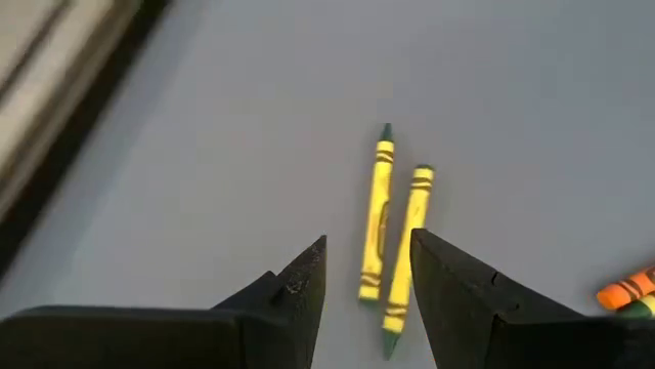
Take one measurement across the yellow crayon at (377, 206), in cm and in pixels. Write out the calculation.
Real size ≈ 9.0 cm
Opposite edges: (368, 301), (386, 123)
Size in pixels = √((386 − 368)² + (301 − 123)²) = 179 px
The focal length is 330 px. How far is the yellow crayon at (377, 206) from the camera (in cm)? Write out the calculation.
Depth = focal length × real size / size in pixels = 330 × 9.0 / 179 = 16.6 cm
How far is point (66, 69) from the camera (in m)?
0.182
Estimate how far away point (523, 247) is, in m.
0.157
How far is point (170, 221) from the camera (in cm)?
17.0
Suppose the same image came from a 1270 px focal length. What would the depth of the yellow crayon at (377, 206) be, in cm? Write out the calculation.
Depth = focal length × real size / size in pixels = 1270 × 9.0 / 179 = 63.9 cm
